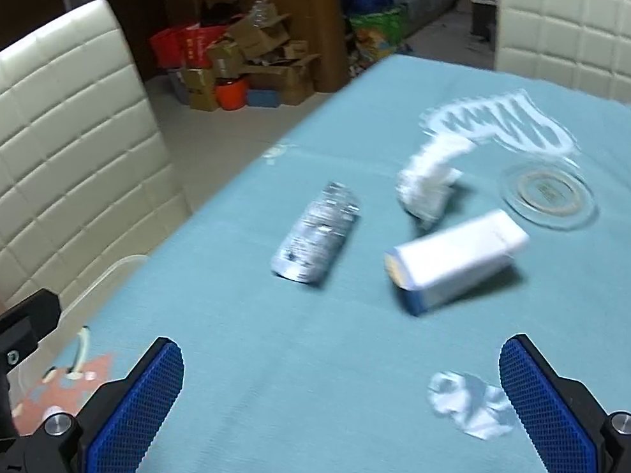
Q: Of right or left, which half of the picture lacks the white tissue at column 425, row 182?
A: left
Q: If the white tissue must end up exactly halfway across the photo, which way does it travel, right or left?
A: left
